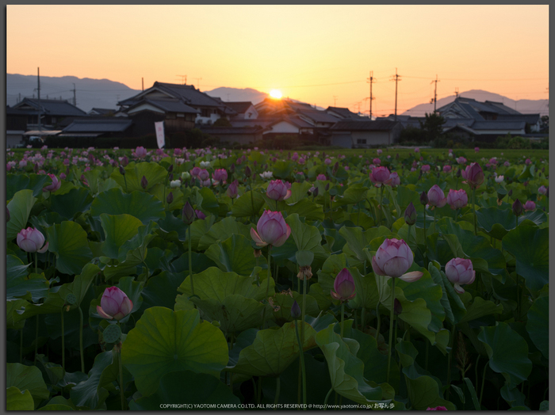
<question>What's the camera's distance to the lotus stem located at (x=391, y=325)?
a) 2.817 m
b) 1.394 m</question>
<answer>a) 2.817 m</answer>
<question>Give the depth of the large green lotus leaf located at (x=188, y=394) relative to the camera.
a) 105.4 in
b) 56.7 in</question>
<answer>a) 105.4 in</answer>
